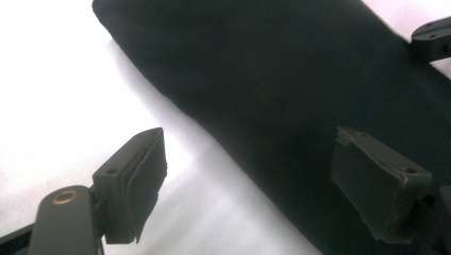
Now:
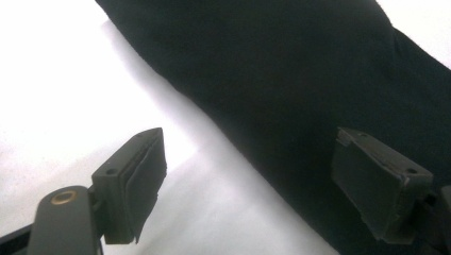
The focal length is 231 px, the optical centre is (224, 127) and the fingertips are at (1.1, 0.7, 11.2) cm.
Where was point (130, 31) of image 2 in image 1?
[134, 52]
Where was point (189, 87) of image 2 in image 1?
[189, 103]
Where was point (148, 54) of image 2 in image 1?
[151, 75]
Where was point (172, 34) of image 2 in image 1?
[175, 54]
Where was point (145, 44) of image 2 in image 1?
[149, 65]
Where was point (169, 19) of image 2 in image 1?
[173, 39]
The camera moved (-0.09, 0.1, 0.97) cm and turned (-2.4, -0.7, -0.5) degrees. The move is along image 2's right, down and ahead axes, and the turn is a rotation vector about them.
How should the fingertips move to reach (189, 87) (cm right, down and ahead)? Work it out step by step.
Same point in image 1: (189, 103)
Lens distortion: small
Without the rotation = (189, 103) rotated by (2.4, 0.7, 0.5) degrees = (192, 93)
Disparity in y = 93 - 87 = 6 px, too small to triangulate
Estimated depth ~ 12.5 cm
Right of the camera = (x - centre x) * depth / focal length = (189 - 224) * 12.5 / 231 = -1.9 cm
Down from the camera = (y - centre y) * depth / focal length = (87 - 127) * 12.5 / 231 = -2.2 cm
Offset = (right, down, depth) - fingertips = (-1.9, -2.2, 12.5) - (1.1, 0.7, 11.2) = (-3.0, -2.9, 1.3) cm
Would closing now pinch that exact spot? no
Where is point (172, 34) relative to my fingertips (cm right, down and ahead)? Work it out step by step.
Same point in image 1: (175, 54)
Lens distortion: small
Without the rotation = (175, 54) rotated by (2.4, 0.7, 0.5) degrees = (178, 43)
Disparity in y = 43 - 34 = 9 px, too small to triangulate
Estimated depth ~ 13.4 cm
Right of the camera = (x - centre x) * depth / focal length = (172 - 224) * 13.4 / 231 = -3.0 cm
Down from the camera = (y - centre y) * depth / focal length = (34 - 127) * 13.4 / 231 = -5.4 cm
Offset = (right, down, depth) - fingertips = (-3.0, -5.4, 13.4) - (1.1, 0.7, 11.2) = (-4.1, -6.1, 2.2) cm
Would closing now pinch that exact spot? no
